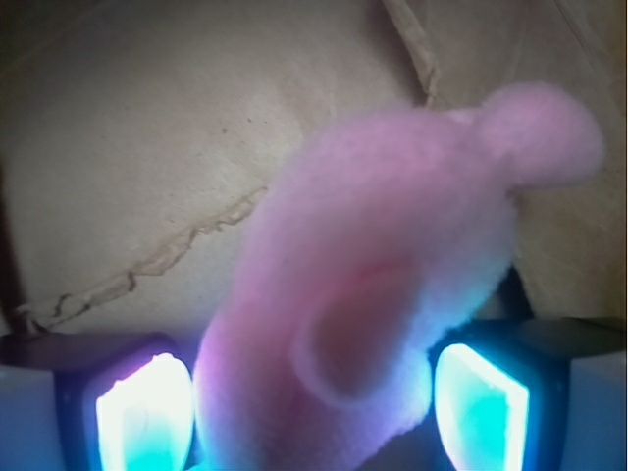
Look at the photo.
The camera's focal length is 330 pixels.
Prompt: Along the viewing direction, how far away is pixel (129, 131)?
Response: 8.5 centimetres or so.

Prompt: If I'm looking through this camera, how far away is pixel (152, 112)?
Response: Around 8.6 centimetres.

Prompt: what is distance of pixel (206, 188) to the camera
Response: It's roughly 8.6 centimetres from the lens.

Prompt: How far is pixel (51, 100) from me, looking through this camera?
Response: Around 8.4 centimetres.

